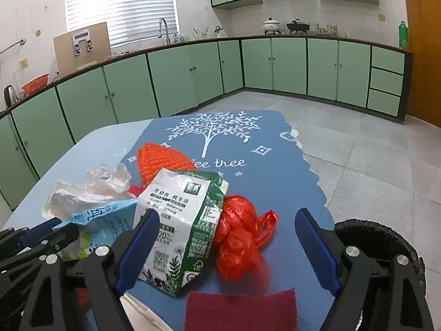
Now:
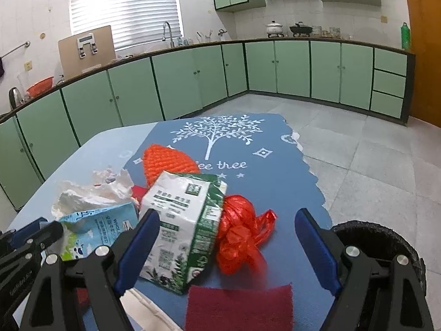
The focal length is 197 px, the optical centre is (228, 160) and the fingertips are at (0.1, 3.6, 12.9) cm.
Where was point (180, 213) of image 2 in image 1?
[177, 213]
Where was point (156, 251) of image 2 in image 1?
[152, 253]
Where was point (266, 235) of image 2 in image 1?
[267, 238]
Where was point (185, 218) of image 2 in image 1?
[181, 219]
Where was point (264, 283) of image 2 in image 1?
[266, 287]
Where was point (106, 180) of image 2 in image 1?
[100, 178]
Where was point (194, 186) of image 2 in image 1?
[194, 185]
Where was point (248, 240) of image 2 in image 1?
[251, 245]
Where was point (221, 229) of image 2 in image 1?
[220, 232]
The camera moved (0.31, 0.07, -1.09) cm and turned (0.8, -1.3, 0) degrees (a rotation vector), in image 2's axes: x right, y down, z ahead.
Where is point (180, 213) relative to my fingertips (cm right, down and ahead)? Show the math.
Match in image 1: (177, 213)
Lens distortion: small
With the camera's turn undone = (177, 213) rotated by (-0.8, 1.3, 0) degrees = (182, 216)
Parallax in y = 216 − 213 = 3 px, too small to triangulate
Depth ≈ 15.9 cm
Right of the camera ≈ -4.0 cm
Down from the camera ≈ 4.5 cm
Offset = (right, down, depth) − fingertips = (-4.0, 4.5, 15.9) − (0.1, 3.6, 12.9) = (-4.1, 0.9, 3.0) cm
Between the fingers? no
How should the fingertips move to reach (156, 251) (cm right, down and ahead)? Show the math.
Match in image 1: (152, 253)
Lens distortion: too large to triangulate
Depth ≈ 15.3 cm
Right of the camera ≈ -6.4 cm
Down from the camera ≈ 8.1 cm
Offset = (right, down, depth) − fingertips = (-6.4, 8.1, 15.3) − (0.1, 3.6, 12.9) = (-6.5, 4.5, 2.4) cm
Between the fingers? no
